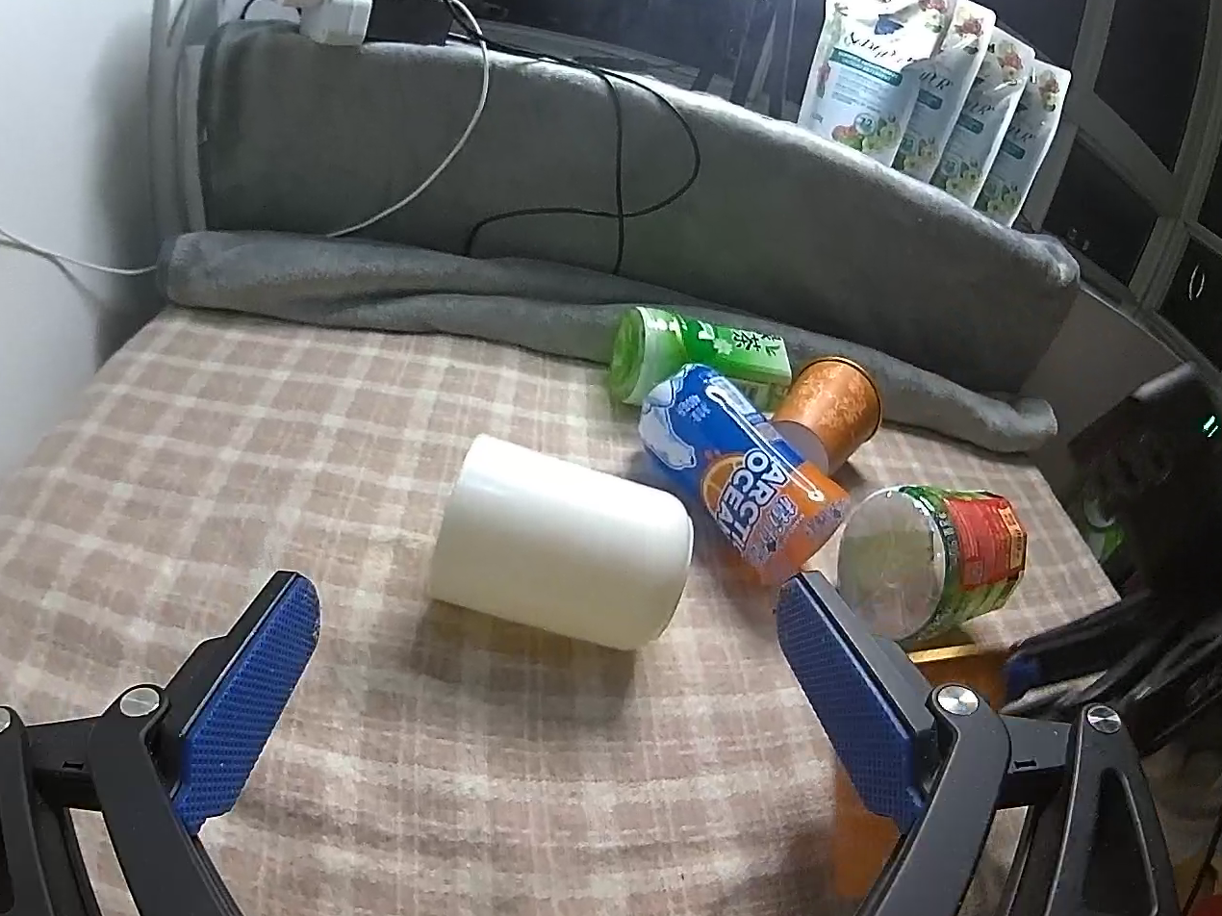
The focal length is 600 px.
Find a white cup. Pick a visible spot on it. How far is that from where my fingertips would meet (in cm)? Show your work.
Where the fingertips would meet: at (547, 566), depth ≈ 13.1 cm
White cup: at (546, 542), depth ≈ 22.0 cm
Forward = object depth - fingertip depth = 22.0 - 13.1 = 8.9 cm
Right of the fingertips ≈ -0.1 cm
Down from the fingertips ≈ 1.4 cm
Total distance = √(forward² + right² + down²) = √(8.9² + (-0.1)² + 1.4²) = 9.0 cm
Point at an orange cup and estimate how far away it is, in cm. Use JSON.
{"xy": [828, 416], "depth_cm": 35.1}
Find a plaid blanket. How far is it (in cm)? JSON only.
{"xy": [465, 789], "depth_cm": 18.8}
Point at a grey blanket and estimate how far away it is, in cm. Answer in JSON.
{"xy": [546, 307], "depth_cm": 42.6}
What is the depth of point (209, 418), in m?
0.310
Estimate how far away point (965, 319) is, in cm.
46.5
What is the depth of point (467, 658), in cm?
23.6
